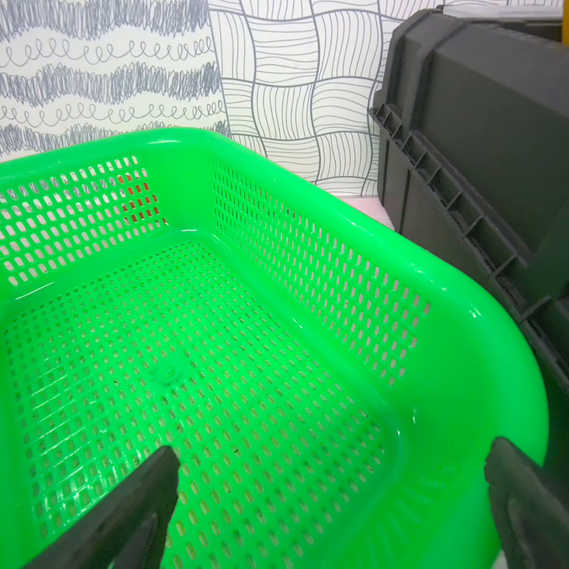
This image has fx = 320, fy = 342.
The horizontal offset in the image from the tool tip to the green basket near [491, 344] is 6.9 centimeters to the right.
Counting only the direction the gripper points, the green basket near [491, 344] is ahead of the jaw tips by 4.8 centimeters.
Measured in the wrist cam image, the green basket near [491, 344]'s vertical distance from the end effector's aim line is 0.3 centimeters up.
